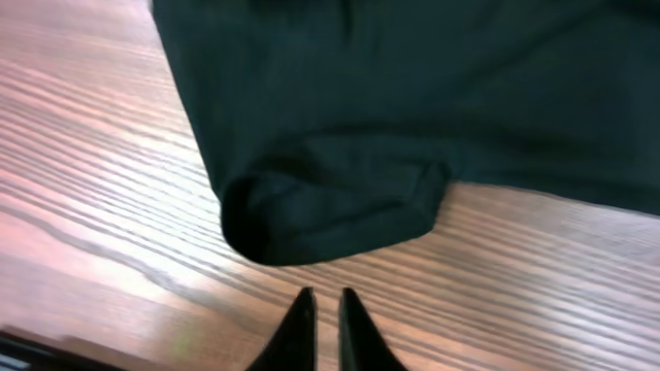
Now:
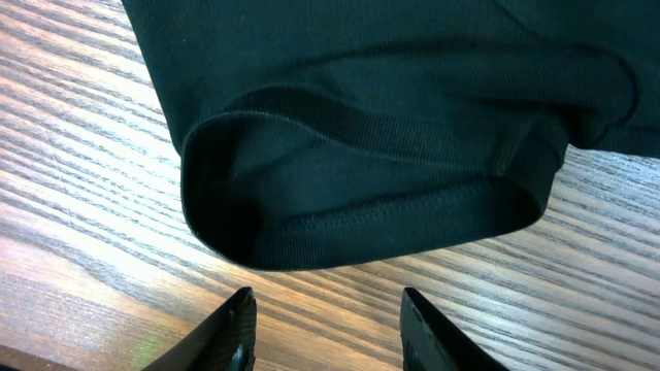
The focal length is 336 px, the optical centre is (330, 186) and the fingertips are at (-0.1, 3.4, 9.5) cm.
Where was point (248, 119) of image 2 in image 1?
[259, 174]
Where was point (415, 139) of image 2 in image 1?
[355, 180]
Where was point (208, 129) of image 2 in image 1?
[235, 180]
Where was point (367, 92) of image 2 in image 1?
[327, 155]
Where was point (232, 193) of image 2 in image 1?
[249, 217]
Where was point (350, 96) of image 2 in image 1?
[318, 158]
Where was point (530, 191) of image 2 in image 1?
[424, 213]
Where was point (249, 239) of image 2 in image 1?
[261, 248]
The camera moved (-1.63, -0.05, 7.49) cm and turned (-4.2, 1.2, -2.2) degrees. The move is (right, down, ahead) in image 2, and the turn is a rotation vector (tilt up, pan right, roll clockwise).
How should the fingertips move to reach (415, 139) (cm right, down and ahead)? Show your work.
Same point in image 1: (355, 180)
Lens distortion: small
With the camera's turn undone = (355, 180) rotated by (4.2, -1.2, 2.2) degrees = (349, 156)
Parallax in x = 349 − 415 = -66 px
Pixels from centre = 349 − 330 = 19 px
Depth = (focal length × move right − pixels from centre × move ahead) ÷ parallax = (336 × (-1.63) − 19 × 7.49) ÷ (-66) = (-547.68 − 142.31) ÷ (-66) = -689.99 ÷ (-66) = 10.5 cm
Right of the camera = (x − centre x) × depth ÷ focal length = (415 − 330) × 10.5 ÷ 336 = 2.7 cm
Down from the camera = (y − centre y) × depth ÷ focal length = (139 − 186) × 10.5 ÷ 336 = -1.5 cm
From the fingertips = (right, down, depth) − fingertips = (2.7, -1.5, 10.5) − (-0.1, 3.4, 9.5) = (2.8, -4.9, 1.0) cm
Between the fingers? no
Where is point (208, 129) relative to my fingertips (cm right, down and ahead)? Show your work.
Same point in image 1: (235, 180)
Lens distortion: small
With the camera's turn undone = (235, 180) rotated by (4.2, -1.2, 2.2) degrees = (228, 151)
Parallax in y = 151 − 129 = 22 px
Pixels from centre = 151 − 186 = -35 px
Depth = (focal length × move down − pixels from centre × move ahead) ÷ parallax = (336 × (-0.05) − (-35) × 7.49) ÷ 22 = (-16.8 − (-262.15)) ÷ 22 = 245.35 ÷ 22 = 11.2 cm
Right of the camera = (x − centre x) × depth ÷ focal length = (208 − 330) × 11.2 ÷ 336 = -4.1 cm
Down from the camera = (y − centre y) × depth ÷ focal length = (129 − 186) × 11.2 ÷ 336 = -1.9 cm
From the fingertips = (right, down, depth) − fingertips = (-4.1, -1.9, 11.2) − (-0.1, 3.4, 9.5) = (-4.0, -5.3, 1.7) cm
Between the fingers? no
